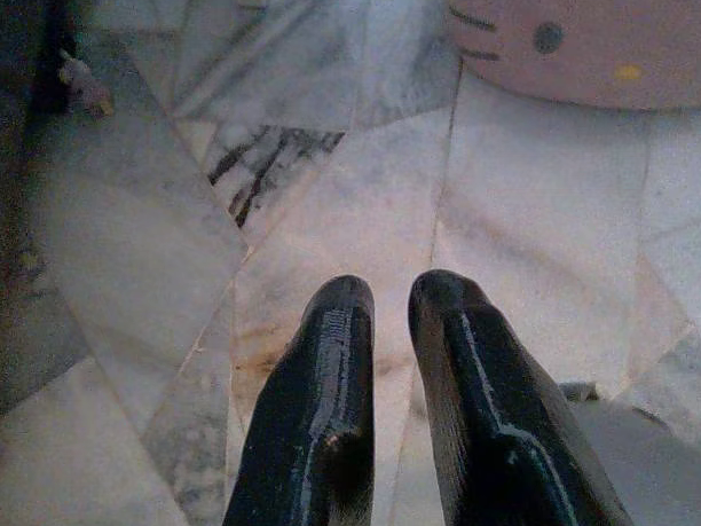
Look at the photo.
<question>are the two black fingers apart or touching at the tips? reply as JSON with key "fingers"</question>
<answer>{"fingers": "apart"}</answer>
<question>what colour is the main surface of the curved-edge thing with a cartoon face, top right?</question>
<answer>dusty pink</answer>
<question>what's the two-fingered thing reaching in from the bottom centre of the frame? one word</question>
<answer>gripper</answer>
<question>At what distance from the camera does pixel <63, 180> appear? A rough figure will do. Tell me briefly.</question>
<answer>The distance between the lens and pixel <63, 180> is 0.84 metres.</answer>
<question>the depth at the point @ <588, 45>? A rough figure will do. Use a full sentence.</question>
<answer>The camera sees the point @ <588, 45> at a depth of 0.50 metres.</answer>
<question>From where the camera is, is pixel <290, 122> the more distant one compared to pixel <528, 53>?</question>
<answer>yes</answer>
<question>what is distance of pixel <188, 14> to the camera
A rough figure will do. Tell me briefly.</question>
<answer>The z-distance from the camera to pixel <188, 14> is 0.78 metres.</answer>
